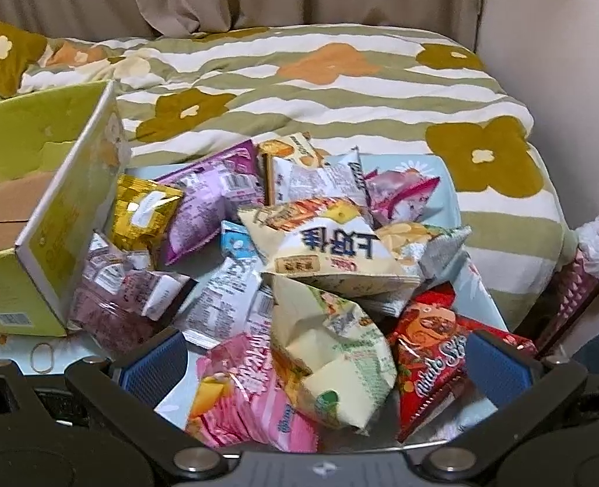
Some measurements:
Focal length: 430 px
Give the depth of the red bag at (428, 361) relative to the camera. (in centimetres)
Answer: Approx. 28 centimetres
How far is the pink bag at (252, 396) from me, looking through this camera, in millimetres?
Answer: Approx. 274 millimetres
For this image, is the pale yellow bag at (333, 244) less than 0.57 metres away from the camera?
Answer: Yep
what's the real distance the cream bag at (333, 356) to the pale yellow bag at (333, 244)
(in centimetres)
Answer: Approx. 8 centimetres
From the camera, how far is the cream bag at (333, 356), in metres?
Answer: Approx. 0.26 metres
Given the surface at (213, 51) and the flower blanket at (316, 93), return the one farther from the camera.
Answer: The surface at (213, 51)
